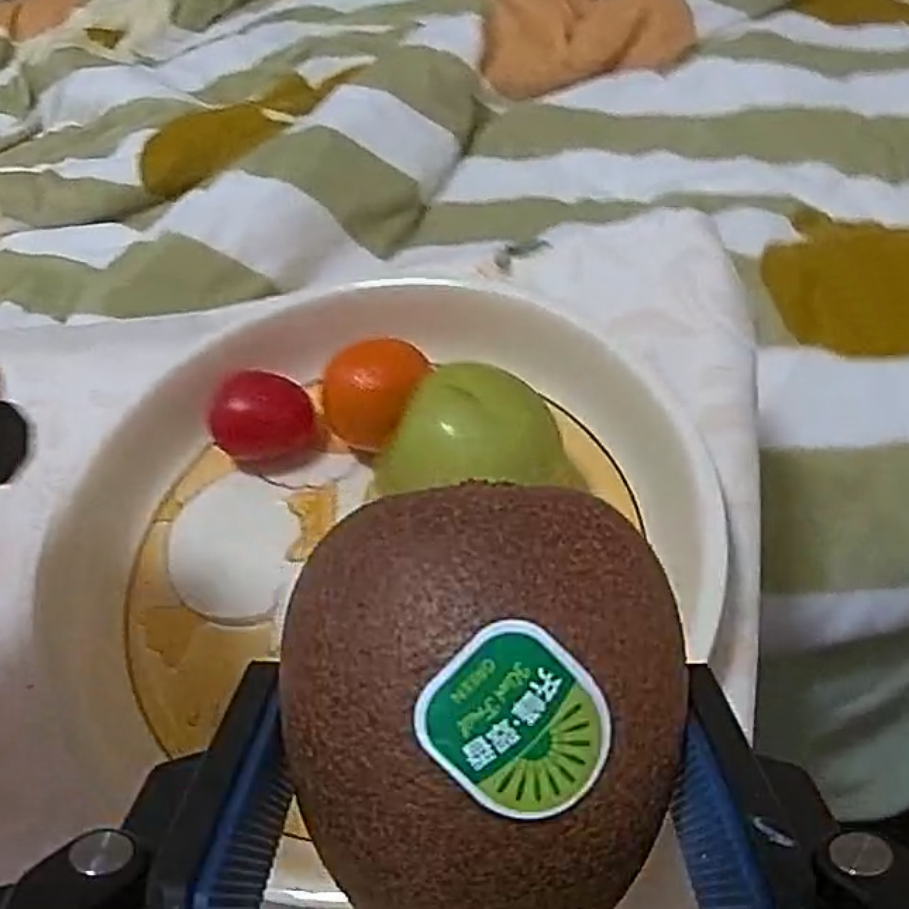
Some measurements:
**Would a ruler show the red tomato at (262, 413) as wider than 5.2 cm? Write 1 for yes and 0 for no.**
0

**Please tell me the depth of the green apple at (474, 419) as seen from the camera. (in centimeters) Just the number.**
22.6

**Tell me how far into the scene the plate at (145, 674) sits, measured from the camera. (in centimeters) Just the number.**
24.6

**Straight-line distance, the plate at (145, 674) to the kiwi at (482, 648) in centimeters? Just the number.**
18.9

